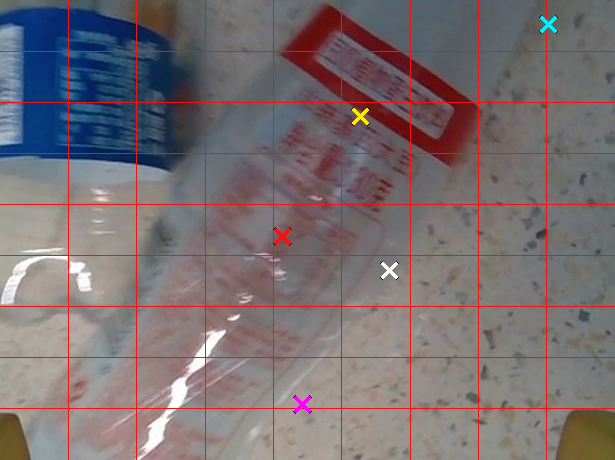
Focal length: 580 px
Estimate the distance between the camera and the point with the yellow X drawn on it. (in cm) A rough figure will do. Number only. 11
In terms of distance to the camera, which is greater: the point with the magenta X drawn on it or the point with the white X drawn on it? point with the magenta X drawn on it
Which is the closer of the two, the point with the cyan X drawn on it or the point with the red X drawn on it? point with the red X drawn on it
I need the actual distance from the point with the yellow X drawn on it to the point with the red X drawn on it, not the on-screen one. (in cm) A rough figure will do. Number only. 3
